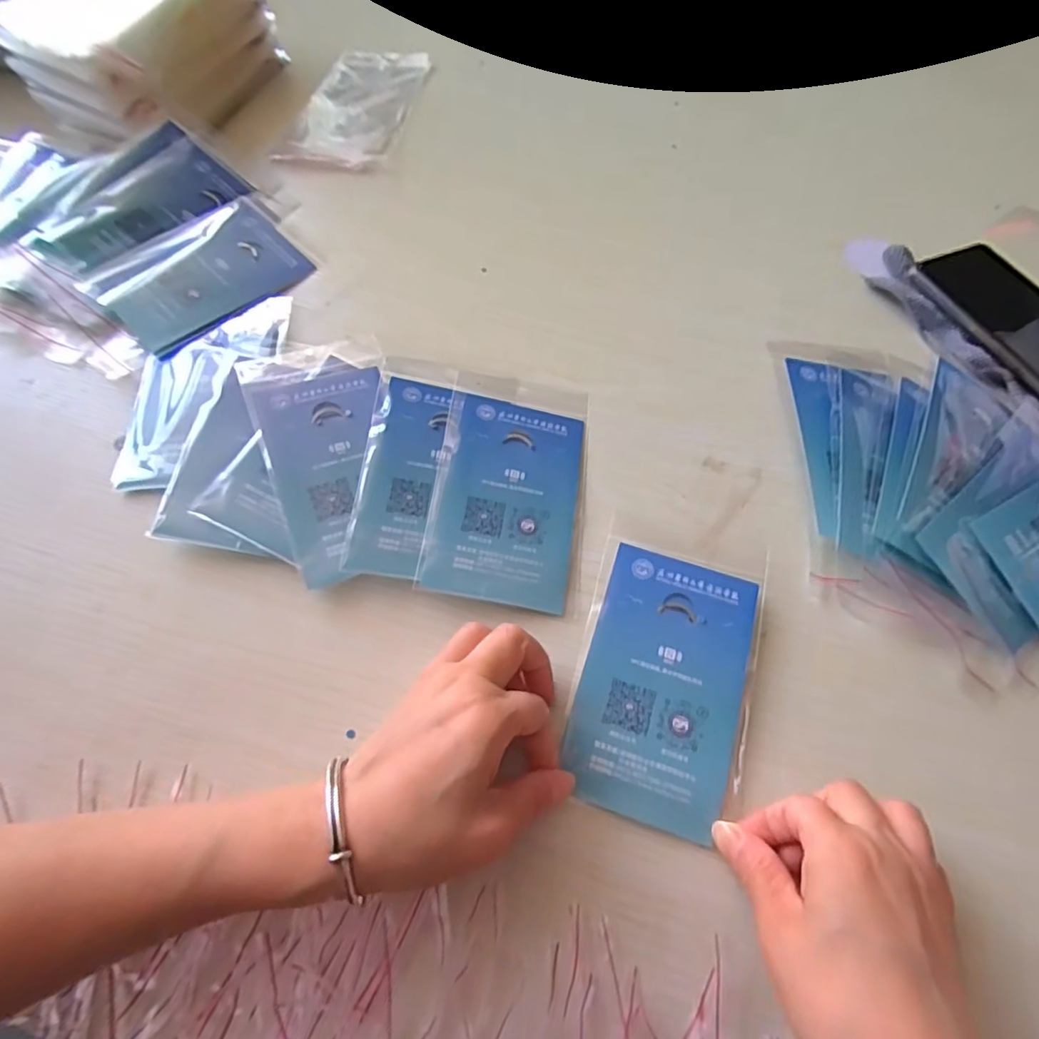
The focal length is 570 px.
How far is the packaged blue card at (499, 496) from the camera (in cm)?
35.2
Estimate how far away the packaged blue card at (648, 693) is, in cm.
29.9
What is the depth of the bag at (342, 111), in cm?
54.3
